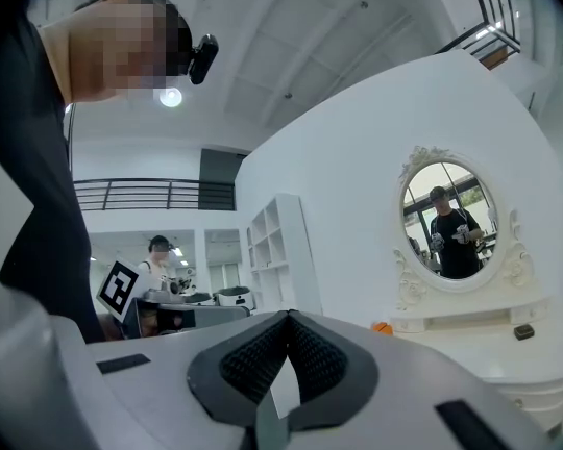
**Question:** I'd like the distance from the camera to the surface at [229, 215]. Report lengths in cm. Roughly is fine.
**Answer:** 425cm

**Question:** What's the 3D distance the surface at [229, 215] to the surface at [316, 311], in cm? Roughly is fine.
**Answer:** 363cm

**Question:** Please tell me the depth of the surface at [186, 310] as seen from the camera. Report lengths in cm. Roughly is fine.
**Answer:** 15cm

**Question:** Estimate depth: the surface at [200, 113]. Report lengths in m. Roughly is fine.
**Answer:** 3.92m

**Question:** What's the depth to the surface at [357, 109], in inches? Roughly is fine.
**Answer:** 37in

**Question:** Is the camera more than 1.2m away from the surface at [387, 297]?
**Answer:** No

